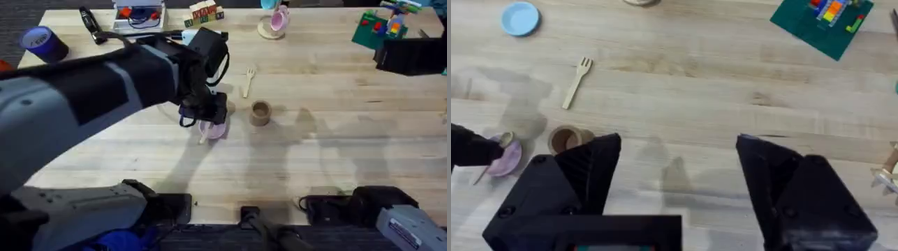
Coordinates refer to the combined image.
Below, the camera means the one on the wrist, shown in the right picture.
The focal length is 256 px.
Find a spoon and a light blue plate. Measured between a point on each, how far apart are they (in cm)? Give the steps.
Spoon: at (506, 140), depth ≈ 46.8 cm
Light blue plate: at (519, 18), depth ≈ 53.7 cm
Offset across the image ≈ 25.3 cm
Depth offset = 53.7 − 46.8 = 6.9 cm
Distance = √(offset across the image² + depth offset²) = √(25.3² + 6.9²) = 26.2 cm
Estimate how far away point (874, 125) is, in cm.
48.3
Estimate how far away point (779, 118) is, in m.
0.487
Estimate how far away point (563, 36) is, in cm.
53.1
